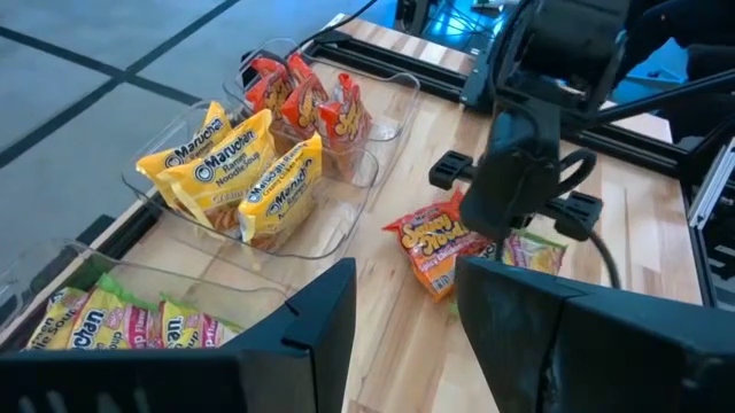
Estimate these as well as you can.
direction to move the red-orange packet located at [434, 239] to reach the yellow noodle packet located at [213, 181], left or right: left
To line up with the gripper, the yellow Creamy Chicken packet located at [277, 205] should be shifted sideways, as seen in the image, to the right.
